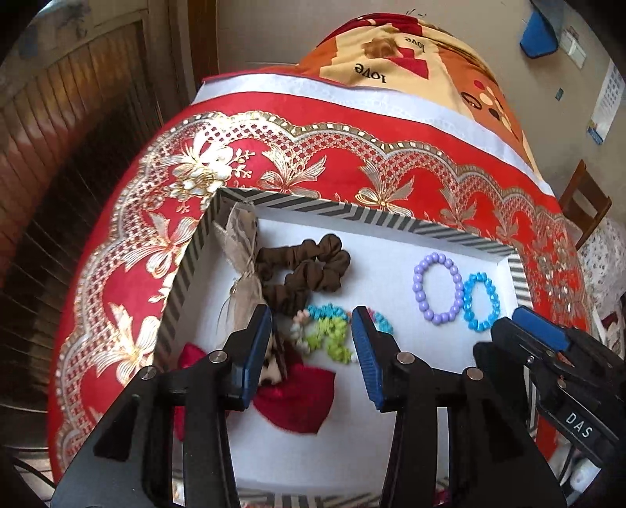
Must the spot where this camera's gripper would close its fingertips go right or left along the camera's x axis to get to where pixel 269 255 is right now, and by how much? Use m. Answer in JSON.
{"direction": "left", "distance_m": 0.030}

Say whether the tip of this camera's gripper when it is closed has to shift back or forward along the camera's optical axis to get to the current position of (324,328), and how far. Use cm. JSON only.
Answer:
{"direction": "forward", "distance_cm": 3.9}

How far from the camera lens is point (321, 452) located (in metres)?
0.131

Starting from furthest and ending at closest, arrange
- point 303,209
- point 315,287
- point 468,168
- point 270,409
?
point 468,168 > point 303,209 > point 315,287 > point 270,409

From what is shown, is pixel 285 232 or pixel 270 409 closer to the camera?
pixel 270 409

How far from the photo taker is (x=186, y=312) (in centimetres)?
15.6

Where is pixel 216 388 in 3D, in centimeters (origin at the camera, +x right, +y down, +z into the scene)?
(-3.0, 4.2, 6.5)

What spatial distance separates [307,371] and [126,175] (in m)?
0.303

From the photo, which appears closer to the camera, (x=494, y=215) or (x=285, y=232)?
(x=285, y=232)

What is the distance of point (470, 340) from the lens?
0.185 metres

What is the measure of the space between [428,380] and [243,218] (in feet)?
0.539

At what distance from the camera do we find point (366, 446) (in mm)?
135

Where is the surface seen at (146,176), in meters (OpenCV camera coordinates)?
(-0.198, -0.097, 0.232)

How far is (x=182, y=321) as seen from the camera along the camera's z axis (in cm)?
15.2

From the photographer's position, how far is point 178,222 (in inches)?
8.37

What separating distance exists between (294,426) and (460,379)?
95 millimetres

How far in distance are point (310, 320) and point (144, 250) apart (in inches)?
6.66

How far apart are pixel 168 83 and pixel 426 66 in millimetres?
537

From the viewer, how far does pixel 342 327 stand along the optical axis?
0.170 m

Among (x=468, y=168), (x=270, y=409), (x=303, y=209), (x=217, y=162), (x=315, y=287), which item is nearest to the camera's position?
(x=270, y=409)

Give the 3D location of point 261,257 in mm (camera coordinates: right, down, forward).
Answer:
(-37, 1, 181)

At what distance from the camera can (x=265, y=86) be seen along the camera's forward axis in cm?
26.5

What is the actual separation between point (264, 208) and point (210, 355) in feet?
0.497

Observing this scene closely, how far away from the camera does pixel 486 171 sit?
0.279 m

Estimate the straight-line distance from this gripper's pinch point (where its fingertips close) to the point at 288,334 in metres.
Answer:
0.042

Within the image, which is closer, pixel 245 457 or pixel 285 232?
pixel 245 457

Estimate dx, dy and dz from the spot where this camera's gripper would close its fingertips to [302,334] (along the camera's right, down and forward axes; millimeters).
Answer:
(-5, 22, 38)
